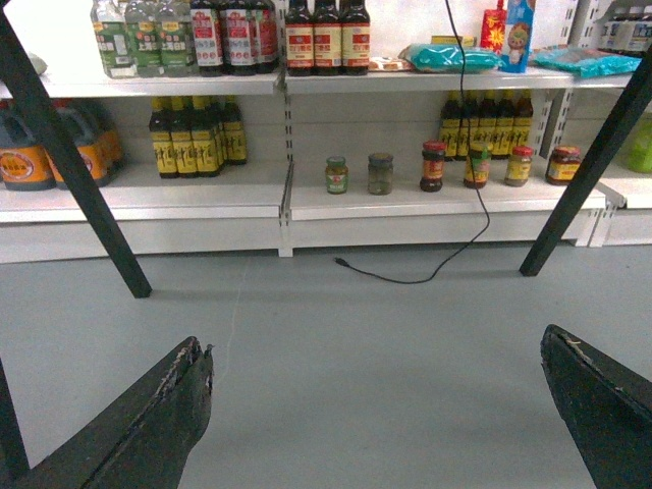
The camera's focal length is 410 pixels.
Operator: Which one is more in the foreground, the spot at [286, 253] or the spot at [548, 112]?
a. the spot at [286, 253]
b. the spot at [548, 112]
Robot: a.
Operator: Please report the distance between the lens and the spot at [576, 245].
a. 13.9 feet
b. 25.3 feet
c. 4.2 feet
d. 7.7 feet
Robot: c.
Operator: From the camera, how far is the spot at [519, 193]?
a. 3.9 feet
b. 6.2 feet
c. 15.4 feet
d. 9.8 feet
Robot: a.
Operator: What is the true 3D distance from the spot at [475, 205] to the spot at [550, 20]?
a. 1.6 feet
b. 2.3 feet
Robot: b.
